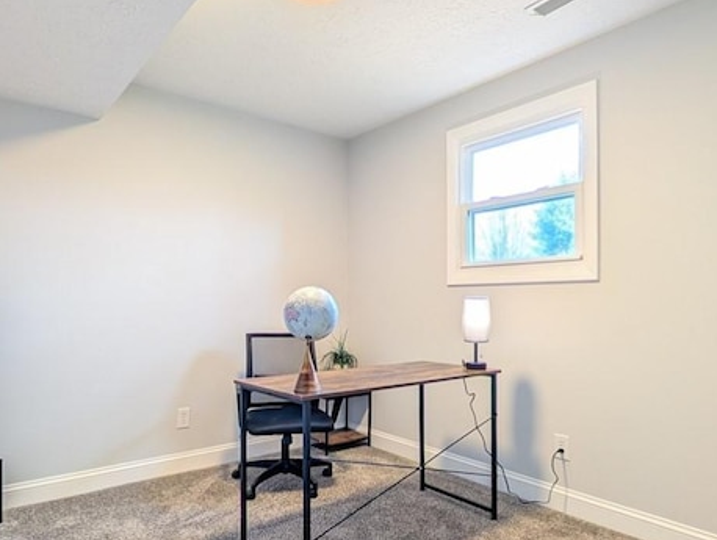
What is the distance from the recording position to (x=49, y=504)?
8.04ft

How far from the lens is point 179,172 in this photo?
10.3 ft

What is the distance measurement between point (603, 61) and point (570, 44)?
200 millimetres

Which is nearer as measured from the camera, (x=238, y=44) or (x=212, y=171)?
(x=238, y=44)

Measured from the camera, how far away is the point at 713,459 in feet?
7.09

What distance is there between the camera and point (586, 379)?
2575 millimetres

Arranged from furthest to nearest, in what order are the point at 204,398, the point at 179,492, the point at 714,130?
the point at 204,398, the point at 179,492, the point at 714,130

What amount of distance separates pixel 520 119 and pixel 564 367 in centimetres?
140

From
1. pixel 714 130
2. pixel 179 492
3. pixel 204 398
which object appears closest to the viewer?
pixel 714 130

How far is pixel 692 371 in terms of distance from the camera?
2240 millimetres

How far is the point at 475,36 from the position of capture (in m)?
2.57

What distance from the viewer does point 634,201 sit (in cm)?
247

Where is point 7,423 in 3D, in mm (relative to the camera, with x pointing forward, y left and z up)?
(2433, 1849, -806)

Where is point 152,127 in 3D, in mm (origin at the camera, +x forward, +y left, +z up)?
(3050, 1289, 883)

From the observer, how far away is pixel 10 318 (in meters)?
2.49

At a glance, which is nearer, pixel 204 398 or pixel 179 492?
pixel 179 492

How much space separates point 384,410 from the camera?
3.65 m

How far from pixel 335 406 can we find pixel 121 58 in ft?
7.56

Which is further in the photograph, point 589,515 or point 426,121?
point 426,121

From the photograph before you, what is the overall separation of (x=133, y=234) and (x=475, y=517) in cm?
249

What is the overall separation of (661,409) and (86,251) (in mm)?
3066

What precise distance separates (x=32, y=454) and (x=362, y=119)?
2975 mm

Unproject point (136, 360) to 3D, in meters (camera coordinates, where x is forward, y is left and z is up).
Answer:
(2.90, 1.35, -0.56)
